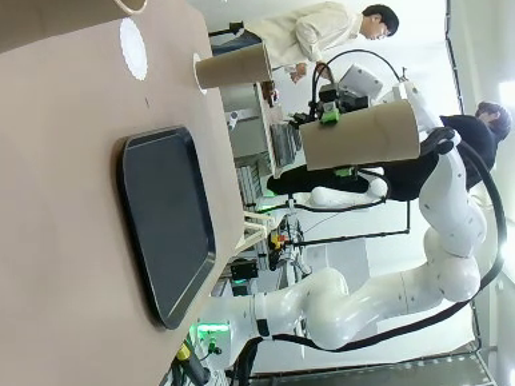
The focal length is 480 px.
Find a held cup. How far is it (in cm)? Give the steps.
Position in the image: (364, 136)
Endpoints: (356, 111), (364, 165)
Size in pixels = sqrt((364 - 356)^2 + (165 - 111)^2) = 55 px
Physical size: about 7.7 cm
Depth = focal length * physical size / size in pixels = 480 * 7.7 / 55 = 67.2 cm
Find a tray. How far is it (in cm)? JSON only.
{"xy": [164, 219], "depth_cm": 74.2}
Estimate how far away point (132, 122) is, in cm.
64.7
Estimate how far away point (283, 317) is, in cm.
112.1
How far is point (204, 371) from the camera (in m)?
1.119
